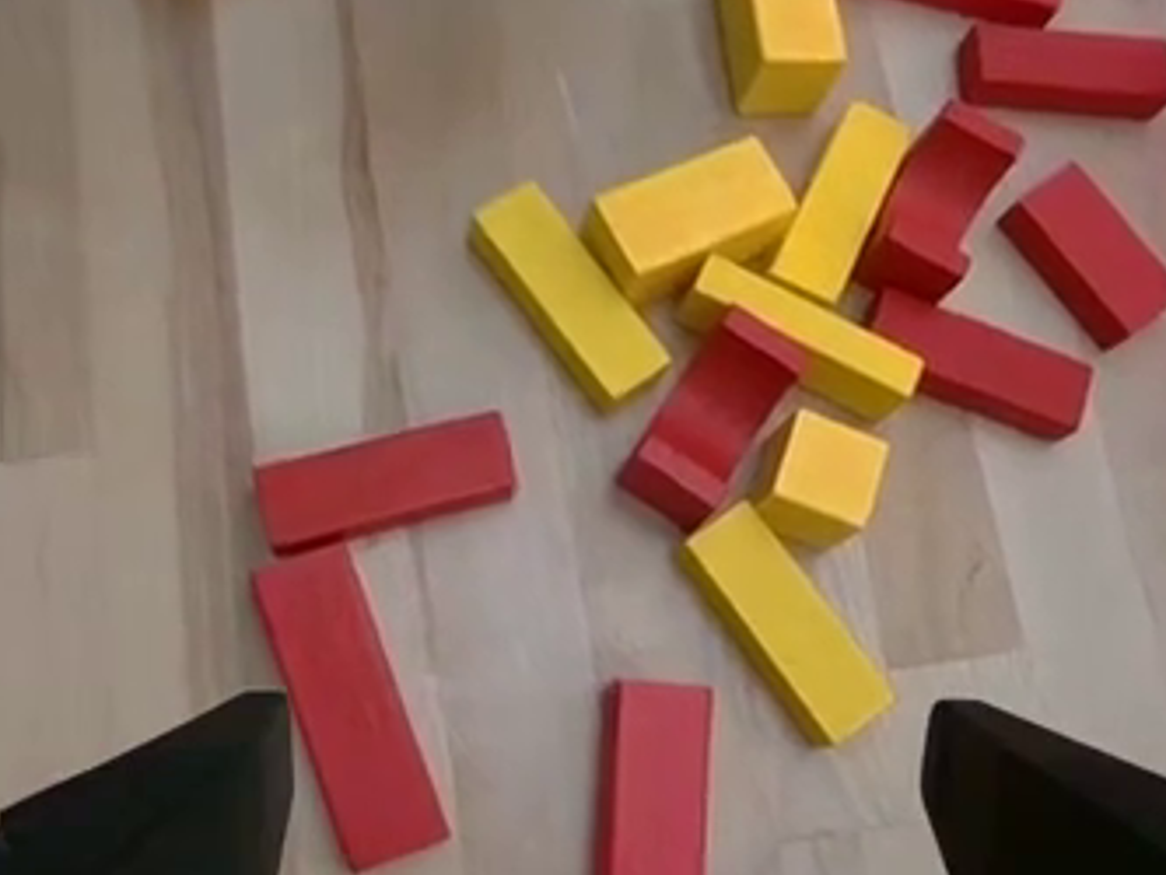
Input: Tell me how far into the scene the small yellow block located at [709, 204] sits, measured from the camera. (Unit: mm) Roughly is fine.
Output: 354
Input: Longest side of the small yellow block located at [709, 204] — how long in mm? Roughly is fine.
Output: 64
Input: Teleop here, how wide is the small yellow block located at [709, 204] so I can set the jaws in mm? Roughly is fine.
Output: 30
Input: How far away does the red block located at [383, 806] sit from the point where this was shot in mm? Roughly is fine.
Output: 315
